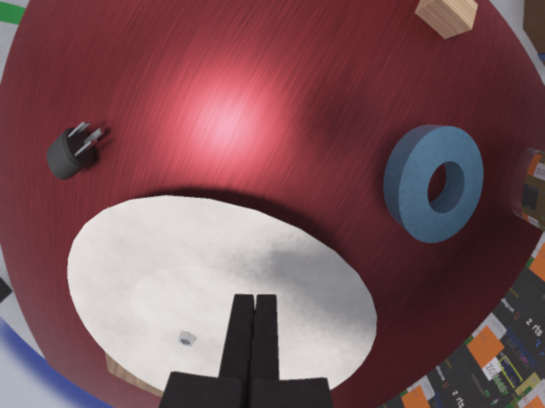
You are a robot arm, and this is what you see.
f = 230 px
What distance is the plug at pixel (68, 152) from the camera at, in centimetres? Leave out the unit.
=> 9
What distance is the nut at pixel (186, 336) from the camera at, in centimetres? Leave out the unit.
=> 16
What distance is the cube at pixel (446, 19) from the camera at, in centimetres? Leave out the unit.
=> 7
